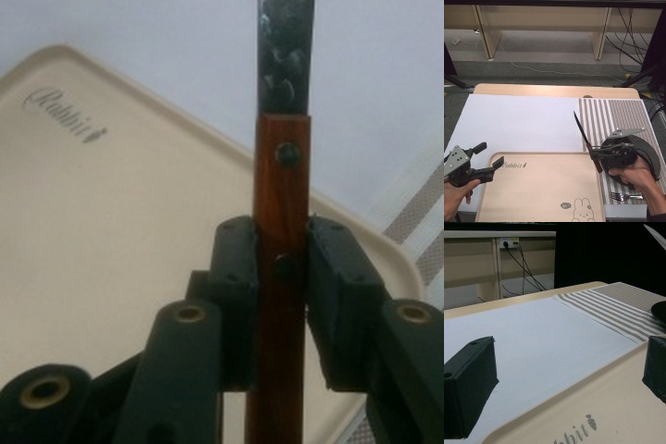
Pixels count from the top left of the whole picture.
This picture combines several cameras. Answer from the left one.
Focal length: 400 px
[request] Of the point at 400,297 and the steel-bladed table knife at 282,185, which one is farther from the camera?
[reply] The point at 400,297
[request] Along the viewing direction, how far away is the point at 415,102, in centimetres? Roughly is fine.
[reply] About 25 centimetres
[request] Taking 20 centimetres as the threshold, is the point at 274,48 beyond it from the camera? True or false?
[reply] False
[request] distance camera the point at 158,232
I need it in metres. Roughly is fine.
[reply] About 0.25 metres
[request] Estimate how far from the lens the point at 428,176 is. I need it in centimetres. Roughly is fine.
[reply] About 22 centimetres
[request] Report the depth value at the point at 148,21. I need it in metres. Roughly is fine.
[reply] About 0.37 metres
